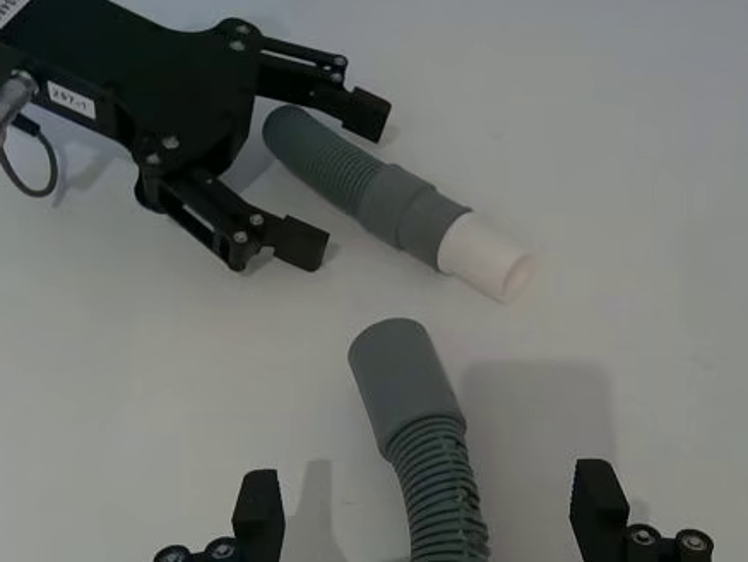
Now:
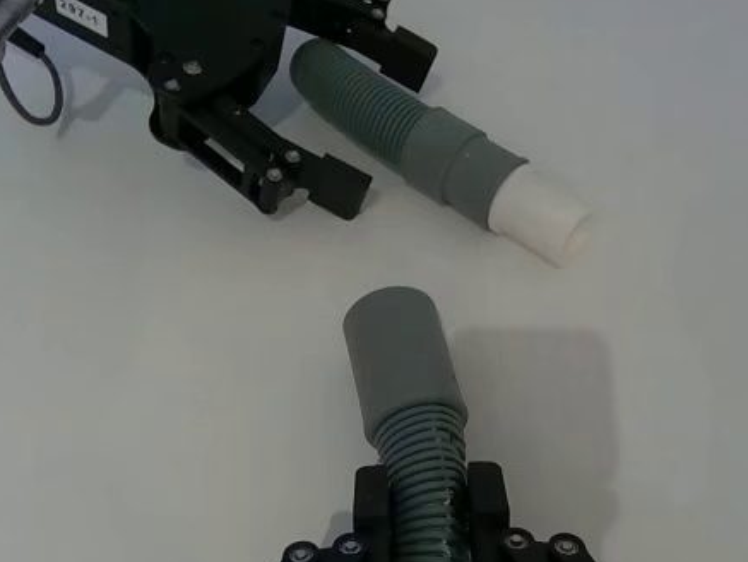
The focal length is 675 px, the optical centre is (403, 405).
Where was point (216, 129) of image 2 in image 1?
[191, 196]
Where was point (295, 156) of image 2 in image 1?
[258, 219]
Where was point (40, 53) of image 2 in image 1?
[36, 132]
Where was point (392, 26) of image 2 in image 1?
[350, 87]
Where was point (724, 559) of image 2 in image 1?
hidden
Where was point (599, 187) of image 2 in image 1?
[539, 229]
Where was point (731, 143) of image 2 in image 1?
[656, 183]
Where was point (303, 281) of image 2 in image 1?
[276, 326]
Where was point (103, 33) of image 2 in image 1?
[91, 116]
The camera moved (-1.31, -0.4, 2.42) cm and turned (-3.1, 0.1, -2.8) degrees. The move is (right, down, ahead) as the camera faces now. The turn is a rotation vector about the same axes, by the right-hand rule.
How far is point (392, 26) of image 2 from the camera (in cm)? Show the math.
Match in image 1: (350, 87)
Lens distortion: small
Corrected for the turn = (350, 87) rotated by (3.1, -0.1, 2.8) degrees = (364, 39)
Parallax in x = 364 - 392 = -28 px
Pixels from centre = 364 - 403 = -39 px
Depth = (focal length * move right - pixels from centre * move ahead) / parallax = (675 * (-1.31) - (-39) * 2.42) / (-28) = (-884.25 - (-94.38)) / (-28) = -789.87 / (-28) = 28.2 cm
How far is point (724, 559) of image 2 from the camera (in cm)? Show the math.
Match in image 1: hidden, so can't triangulate
Depth ~ 18.0 cm
